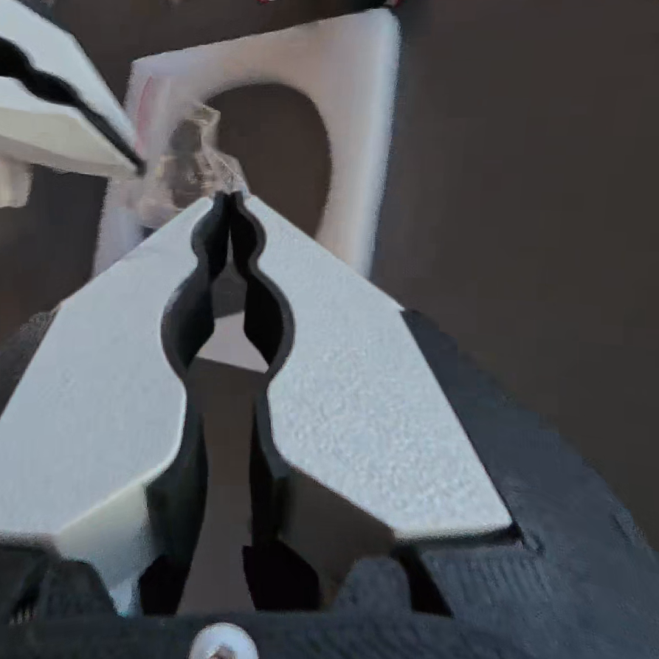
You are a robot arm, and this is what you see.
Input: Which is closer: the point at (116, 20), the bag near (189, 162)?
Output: The bag near (189, 162).
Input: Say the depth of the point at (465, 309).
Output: 17.2 cm.
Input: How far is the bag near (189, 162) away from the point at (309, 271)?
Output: 13.3 cm.
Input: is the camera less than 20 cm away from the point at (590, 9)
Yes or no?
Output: Yes.
